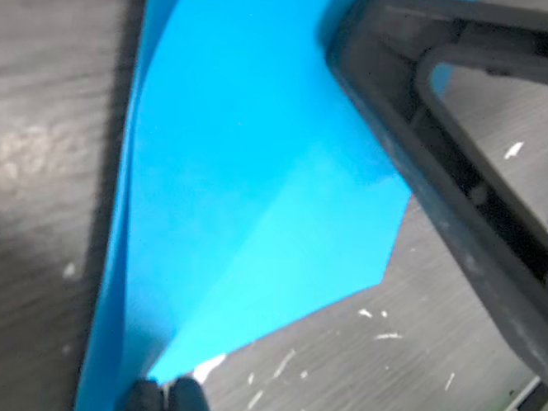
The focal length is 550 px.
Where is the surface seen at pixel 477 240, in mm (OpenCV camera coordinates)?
(29, 4, 93)

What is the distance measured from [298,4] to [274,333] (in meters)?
0.078

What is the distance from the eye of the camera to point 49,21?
5.9 cm

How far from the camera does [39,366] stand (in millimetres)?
86

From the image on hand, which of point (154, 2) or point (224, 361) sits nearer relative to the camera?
point (154, 2)

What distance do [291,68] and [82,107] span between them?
38mm

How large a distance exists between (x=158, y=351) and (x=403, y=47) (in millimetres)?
65

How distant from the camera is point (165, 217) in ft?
0.292

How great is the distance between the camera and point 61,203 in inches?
2.92

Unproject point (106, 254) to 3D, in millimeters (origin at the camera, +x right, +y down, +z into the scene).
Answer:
(-26, 7, 85)

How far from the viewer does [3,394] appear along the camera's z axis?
0.083 metres

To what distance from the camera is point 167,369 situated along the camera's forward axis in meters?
0.108

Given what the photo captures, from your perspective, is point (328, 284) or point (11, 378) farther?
point (328, 284)

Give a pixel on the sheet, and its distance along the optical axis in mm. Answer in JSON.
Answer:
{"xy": [284, 70], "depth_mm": 91}

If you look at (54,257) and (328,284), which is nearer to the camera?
(54,257)

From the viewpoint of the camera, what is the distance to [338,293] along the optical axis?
0.488 ft

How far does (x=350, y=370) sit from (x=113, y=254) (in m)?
0.118

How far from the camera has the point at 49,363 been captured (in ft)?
0.288
